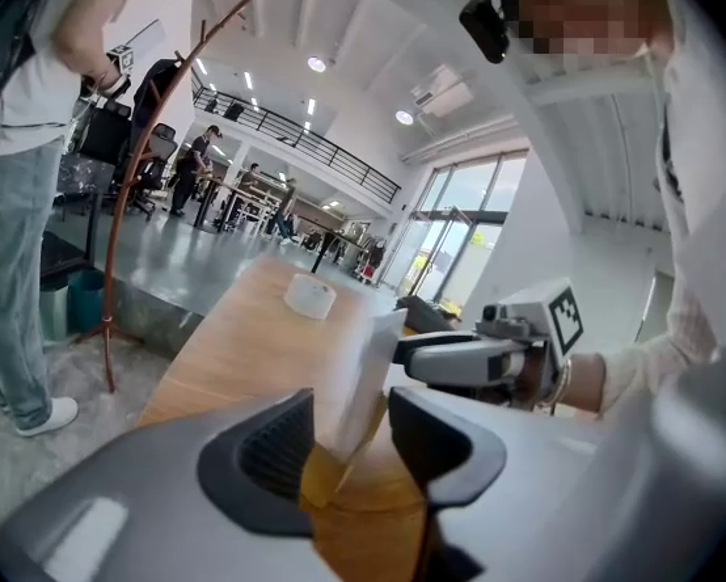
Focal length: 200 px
Input: I'd like the distance from the camera to point (294, 130). (in cm) Roughly is fine. Say it as you would aloud.
Output: four hundred sixty-three centimetres
Input: Along the viewing direction, how far away is point (480, 249) (cm)? Roughly is fine. Say it as you would aloud.
Output: three hundred seventy-one centimetres
Input: depth of point (431, 420)
(in cm) Roughly is fine. Say it as you would aloud.
Output: six centimetres
Input: how much farther is point (496, 375) compared to point (421, 421)
(in cm) Roughly is fine. Say it as you would aloud.
Output: seven centimetres
Input: What's the depth to point (399, 416) (cm)? Roughly is fine. Say it as you would aloud.
Output: eight centimetres
Input: Say whether point (452, 310) is located less than 190 centimetres from the camera that shot this.
Output: no
Input: Next, the distance between point (399, 416) and point (452, 310). (in cm) Roughly is fine. Say it as you would aloud.
Output: four hundred eight centimetres
